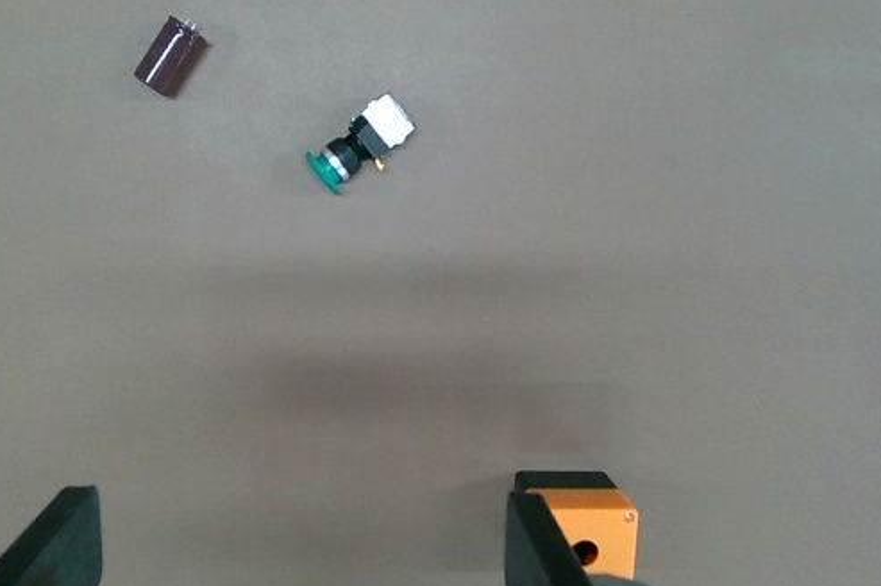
Are the gripper fingertips closer than 21 cm to the dark purple cylinder? Return a boolean.
Answer: False
